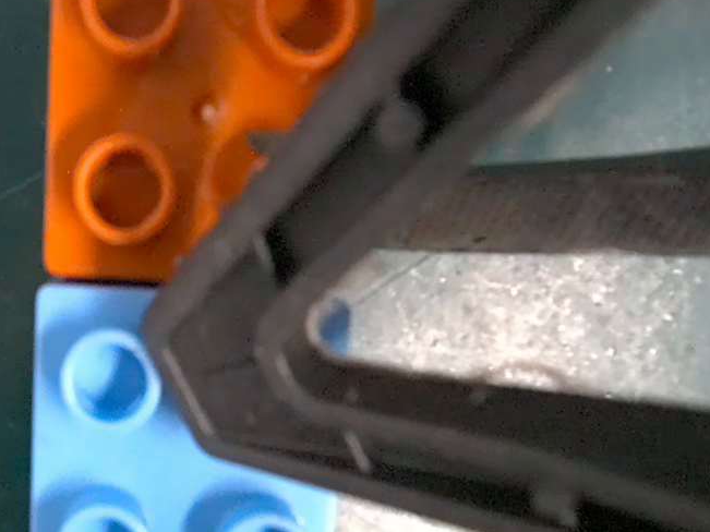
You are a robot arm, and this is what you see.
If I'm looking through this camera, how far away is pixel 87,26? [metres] 0.077 metres.
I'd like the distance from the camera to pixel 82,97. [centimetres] 8.0 centimetres.
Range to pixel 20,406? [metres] 0.113 metres.
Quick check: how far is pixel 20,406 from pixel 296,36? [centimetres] 7.1 centimetres.
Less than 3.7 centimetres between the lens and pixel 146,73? No.
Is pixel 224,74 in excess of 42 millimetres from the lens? Yes.
